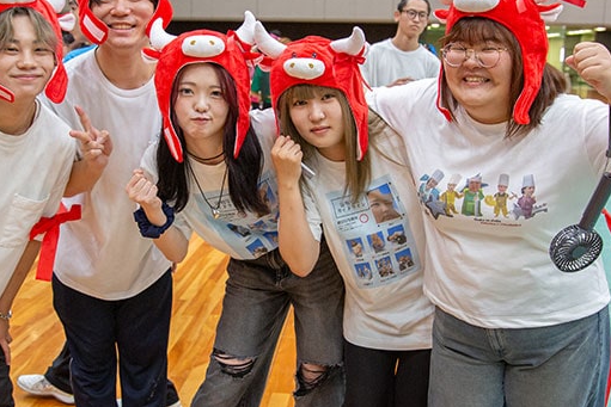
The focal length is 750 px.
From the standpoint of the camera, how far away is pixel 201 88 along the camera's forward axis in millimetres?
2082

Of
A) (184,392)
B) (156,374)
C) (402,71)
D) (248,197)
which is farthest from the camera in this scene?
(402,71)

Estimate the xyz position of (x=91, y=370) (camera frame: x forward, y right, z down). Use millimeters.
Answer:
(2565, -742, 581)

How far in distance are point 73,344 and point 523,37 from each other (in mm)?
1749

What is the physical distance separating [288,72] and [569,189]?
780 millimetres

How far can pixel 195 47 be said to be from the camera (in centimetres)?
205

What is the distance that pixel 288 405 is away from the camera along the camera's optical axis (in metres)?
3.52

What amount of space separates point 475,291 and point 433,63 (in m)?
4.03

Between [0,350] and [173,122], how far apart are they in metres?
0.88

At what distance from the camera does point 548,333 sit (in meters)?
1.90

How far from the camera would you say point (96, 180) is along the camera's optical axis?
230 centimetres

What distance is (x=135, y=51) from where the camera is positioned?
2362 millimetres

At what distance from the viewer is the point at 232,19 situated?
17693mm

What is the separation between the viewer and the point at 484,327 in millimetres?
1938

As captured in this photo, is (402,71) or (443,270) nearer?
(443,270)

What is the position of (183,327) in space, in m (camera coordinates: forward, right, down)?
(4.44, -0.72, 0.74)

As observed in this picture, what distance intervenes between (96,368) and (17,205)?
741 mm

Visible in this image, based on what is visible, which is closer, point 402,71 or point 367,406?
point 367,406

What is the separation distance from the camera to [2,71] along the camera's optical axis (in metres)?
1.96

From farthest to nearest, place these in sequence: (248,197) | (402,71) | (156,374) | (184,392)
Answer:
(402,71)
(184,392)
(156,374)
(248,197)

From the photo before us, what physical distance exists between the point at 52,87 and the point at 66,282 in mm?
736

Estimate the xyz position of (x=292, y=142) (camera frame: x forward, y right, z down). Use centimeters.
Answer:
(210, -4, -17)

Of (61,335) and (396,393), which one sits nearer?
(396,393)
